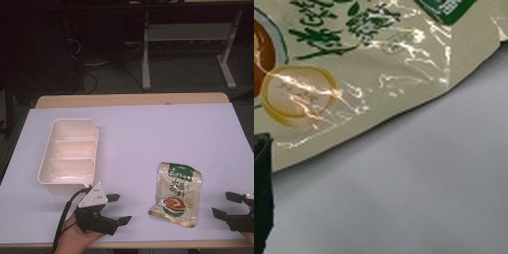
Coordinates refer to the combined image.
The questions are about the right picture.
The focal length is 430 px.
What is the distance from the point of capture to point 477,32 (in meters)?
0.185

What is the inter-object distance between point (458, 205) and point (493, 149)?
26 millimetres

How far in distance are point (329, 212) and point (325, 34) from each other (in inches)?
3.28

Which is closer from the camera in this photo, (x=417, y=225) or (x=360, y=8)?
(x=417, y=225)

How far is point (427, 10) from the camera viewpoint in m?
0.193

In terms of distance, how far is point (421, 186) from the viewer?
0.494 feet

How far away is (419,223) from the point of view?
143 millimetres

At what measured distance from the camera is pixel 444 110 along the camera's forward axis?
0.168m

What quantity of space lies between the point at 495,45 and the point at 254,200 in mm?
131

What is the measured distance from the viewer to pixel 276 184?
6.32 inches

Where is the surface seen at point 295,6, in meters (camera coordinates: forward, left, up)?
(0.200, 0.040, 0.057)

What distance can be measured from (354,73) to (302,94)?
2.4 cm

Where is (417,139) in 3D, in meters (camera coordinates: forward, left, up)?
(0.162, -0.014, -0.005)

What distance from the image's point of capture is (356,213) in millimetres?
148

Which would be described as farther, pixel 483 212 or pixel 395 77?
pixel 395 77

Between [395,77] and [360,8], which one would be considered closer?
[395,77]

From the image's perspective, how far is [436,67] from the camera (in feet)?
0.592

